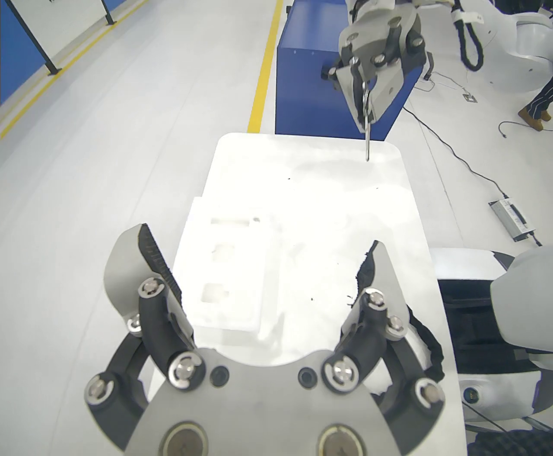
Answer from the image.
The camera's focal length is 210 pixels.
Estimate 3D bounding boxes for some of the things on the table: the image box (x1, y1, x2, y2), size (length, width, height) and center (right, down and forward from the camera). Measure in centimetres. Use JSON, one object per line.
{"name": "white foam tray", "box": [173, 197, 268, 332], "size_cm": [28.9, 19.8, 3.8], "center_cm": [-12.4, 7.2, 46.7]}

